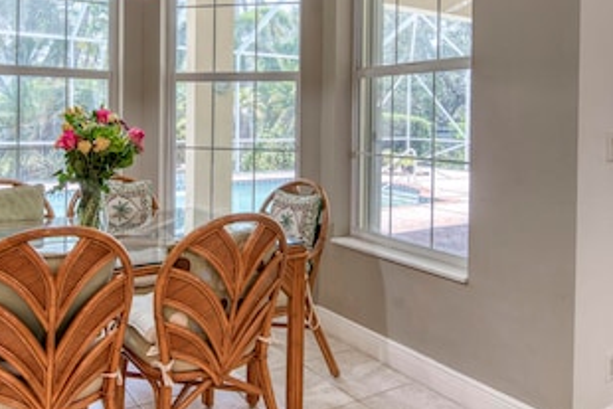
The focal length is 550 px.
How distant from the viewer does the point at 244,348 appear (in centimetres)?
201

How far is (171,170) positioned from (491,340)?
6.81ft

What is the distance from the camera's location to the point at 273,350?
121 inches

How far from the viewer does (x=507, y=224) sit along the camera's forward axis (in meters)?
2.38

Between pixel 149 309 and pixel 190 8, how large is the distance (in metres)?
2.10

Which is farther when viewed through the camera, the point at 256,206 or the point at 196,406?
the point at 256,206

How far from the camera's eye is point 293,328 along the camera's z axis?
2.27m

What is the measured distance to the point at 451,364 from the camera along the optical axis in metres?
2.69

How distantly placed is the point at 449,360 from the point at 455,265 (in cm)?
41

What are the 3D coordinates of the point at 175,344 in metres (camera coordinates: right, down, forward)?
(-0.43, 0.44, 1.84)

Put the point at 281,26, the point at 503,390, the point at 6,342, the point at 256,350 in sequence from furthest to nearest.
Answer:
the point at 281,26, the point at 503,390, the point at 256,350, the point at 6,342

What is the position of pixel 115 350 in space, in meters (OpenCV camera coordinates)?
(-0.59, 0.44, 1.72)

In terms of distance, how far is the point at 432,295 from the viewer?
2731 mm

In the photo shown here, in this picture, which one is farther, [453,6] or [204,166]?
[204,166]

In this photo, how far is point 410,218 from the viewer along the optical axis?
118 inches

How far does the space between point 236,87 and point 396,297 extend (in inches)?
61.5

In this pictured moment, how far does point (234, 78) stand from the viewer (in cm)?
340

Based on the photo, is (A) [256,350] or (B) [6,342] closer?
(B) [6,342]

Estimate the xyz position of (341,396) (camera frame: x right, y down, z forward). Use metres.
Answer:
(0.13, 0.82, 2.66)

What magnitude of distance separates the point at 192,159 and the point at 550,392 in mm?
2260

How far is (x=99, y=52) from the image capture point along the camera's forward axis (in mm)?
3338

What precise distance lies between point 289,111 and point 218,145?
517 mm

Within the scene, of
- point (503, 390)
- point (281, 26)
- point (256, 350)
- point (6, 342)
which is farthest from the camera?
point (281, 26)
